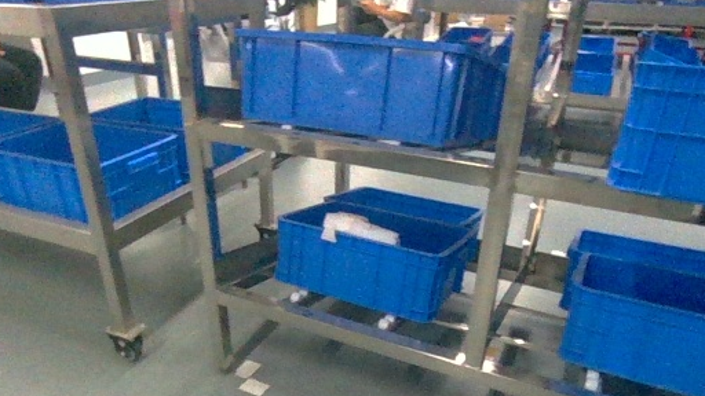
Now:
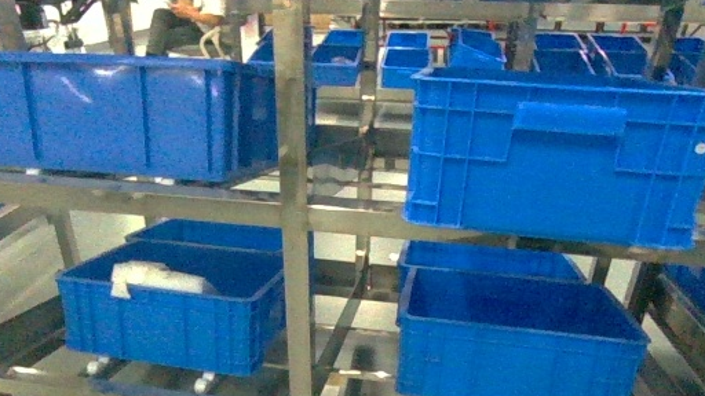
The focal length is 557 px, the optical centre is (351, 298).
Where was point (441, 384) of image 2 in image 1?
[605, 355]
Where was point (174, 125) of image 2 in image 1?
[408, 97]
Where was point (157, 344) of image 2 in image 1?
[351, 285]
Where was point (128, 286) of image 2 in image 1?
[336, 232]
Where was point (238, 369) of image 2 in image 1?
[417, 315]
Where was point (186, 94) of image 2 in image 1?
[423, 71]
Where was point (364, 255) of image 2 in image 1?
[530, 244]
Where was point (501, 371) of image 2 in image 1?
[668, 351]
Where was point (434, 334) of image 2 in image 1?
[605, 307]
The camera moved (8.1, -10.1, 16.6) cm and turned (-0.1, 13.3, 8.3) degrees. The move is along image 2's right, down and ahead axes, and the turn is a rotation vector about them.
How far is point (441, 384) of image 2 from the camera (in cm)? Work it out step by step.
Same point in image 1: (605, 355)
Lens distortion: small
With the camera's turn undone = (605, 355) rotated by (0.1, -13.3, -8.3) degrees = (467, 324)
Disparity in y = 324 - 384 = -60 px
Pixels from centre = 324 - 298 = 26 px
Depth = (focal length × move down - pixels from centre × move ahead) / disparity = (557 × (-10.1) - 26 × 16.6) / (-60) = (-5625.7 - 431.6) / (-60) = -6057.3 / (-60) = 101.0 cm
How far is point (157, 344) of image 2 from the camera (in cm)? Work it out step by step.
Same point in image 1: (351, 285)
Lens distortion: small
With the camera's turn undone = (351, 285) rotated by (0.1, -13.3, -8.3) degrees = (218, 293)
Disparity in x = 218 - 157 = 61 px
Pixels from centre = 218 - 351 = -133 px
Depth = (focal length × move right - pixels from centre × move ahead) / disparity = (557 × 8.1 - (-133) × 16.6) / 61 = (4511.7 - (-2207.8)) / 61 = 6719.5 / 61 = 110.2 cm
